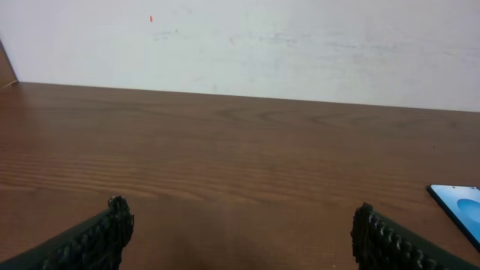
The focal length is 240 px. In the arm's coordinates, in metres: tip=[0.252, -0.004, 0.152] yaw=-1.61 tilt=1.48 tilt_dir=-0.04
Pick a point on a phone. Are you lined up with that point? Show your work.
Phone: at (457, 198)
Spot straight below the gripper: below the image
Error right in the image ≈ 0.319 m
Error up in the image ≈ 0.186 m
Image right, in the arm's axes = (cos(yaw), sin(yaw)) = (cos(-1.61), sin(-1.61)) = (-0.039, -0.999)
Image up, in the arm's axes = (-sin(yaw), cos(yaw)) = (0.999, -0.039)
Move = error right × image right + error up × image up = 0.319 × (-0.039, -0.999) + 0.186 × (0.999, -0.039) = (0.173, -0.326) m
New position = tip + move = (0.252, -0.004) + (0.173, -0.326) = (0.425, -0.330) m
Distance to move = √(0.173² + (-0.326)²) = 0.369 m
Lined up (within 0.02 m)? 0.369 ≥ 0.02, so no
